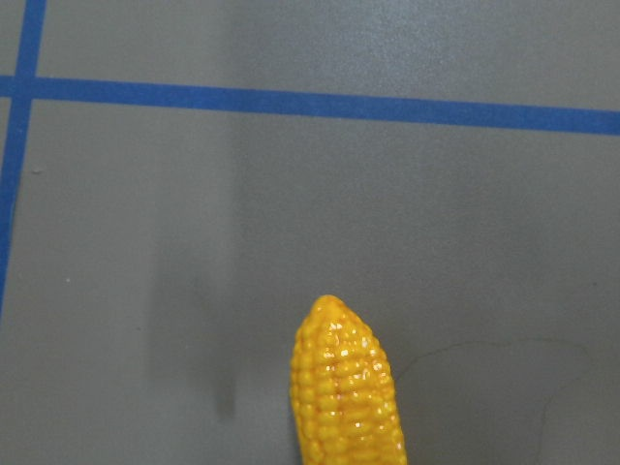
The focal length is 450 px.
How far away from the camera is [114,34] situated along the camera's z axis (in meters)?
0.201

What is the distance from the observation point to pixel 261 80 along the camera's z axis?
19.5cm

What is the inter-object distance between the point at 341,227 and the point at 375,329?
0.147 feet

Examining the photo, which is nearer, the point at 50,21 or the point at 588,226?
the point at 588,226

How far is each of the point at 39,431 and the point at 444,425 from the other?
0.563ft

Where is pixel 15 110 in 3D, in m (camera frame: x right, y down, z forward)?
(-0.134, -0.055, 0.202)

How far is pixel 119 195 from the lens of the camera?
196mm

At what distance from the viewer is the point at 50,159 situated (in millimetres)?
199

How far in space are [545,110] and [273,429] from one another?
17.4cm

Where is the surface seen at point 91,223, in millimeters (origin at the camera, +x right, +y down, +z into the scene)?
(-96, -3, 196)

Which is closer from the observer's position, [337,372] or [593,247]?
[337,372]

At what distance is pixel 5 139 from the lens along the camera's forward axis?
0.202 meters

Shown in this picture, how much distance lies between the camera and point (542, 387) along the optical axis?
17.9cm

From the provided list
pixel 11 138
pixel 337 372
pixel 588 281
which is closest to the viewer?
pixel 337 372

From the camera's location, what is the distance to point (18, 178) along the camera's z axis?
0.200m

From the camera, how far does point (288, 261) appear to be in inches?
7.45

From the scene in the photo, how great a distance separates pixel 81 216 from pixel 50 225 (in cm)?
1.5

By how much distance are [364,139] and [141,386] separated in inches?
5.56

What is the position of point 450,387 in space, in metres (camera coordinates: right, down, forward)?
(0.057, 0.064, 0.181)

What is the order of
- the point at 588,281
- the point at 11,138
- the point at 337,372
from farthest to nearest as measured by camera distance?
the point at 11,138 > the point at 588,281 > the point at 337,372

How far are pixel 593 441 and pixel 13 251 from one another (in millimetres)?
256

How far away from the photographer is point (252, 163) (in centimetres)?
19.3
